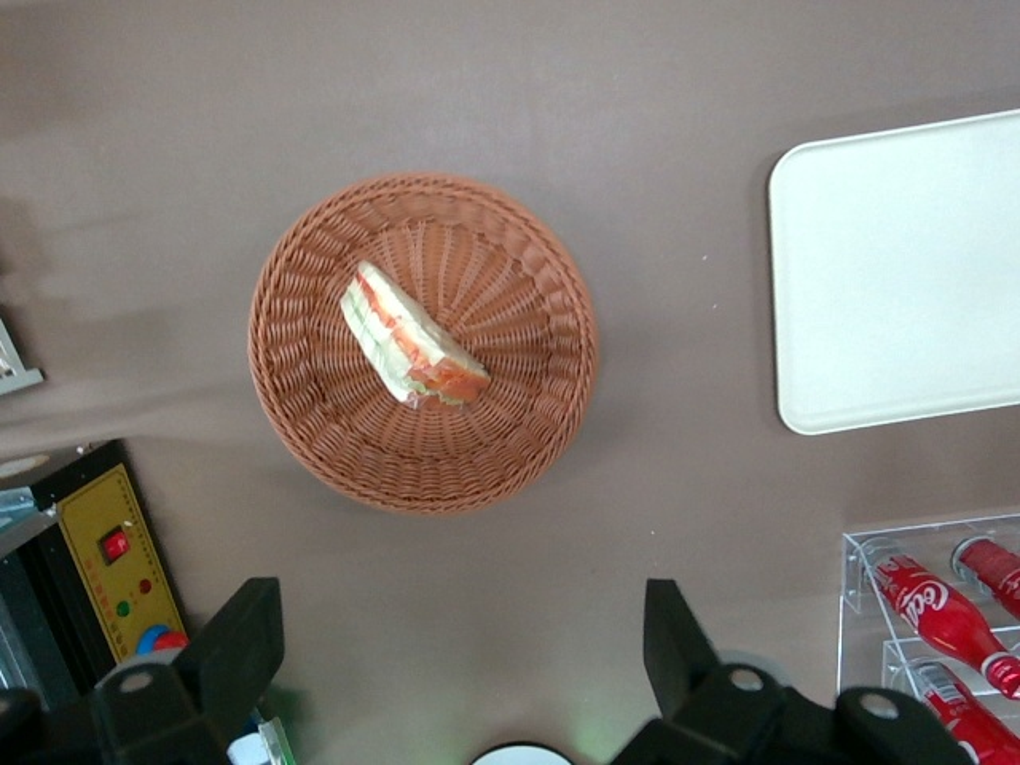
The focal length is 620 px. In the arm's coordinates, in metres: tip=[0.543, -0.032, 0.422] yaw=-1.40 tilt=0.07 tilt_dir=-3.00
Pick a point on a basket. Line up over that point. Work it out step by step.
Basket: pixel (466, 251)
Spot straight below the gripper: (498, 343)
Offset right in the picture ≈ -0.027 m
Offset up in the picture ≈ 0.082 m
Picture right, in the arm's axes = (cos(yaw), sin(yaw)) = (cos(-1.40), sin(-1.40)) = (0.170, -0.985)
Picture up, in the arm's axes = (-sin(yaw), cos(yaw)) = (0.985, 0.170)
Move = offset right * picture right + offset up * picture up = -0.027 * (0.170, -0.985) + 0.082 * (0.985, 0.170) = (0.076, 0.041) m
Goal = tip + move = (0.543, -0.032) + (0.076, 0.041) = (0.619, 0.009) m
Length of the move = sqrt(0.076^2 + 0.041^2) = 0.086 m
Lined up to begin with (within 0.02 m)? 0.086 >= 0.02, so no
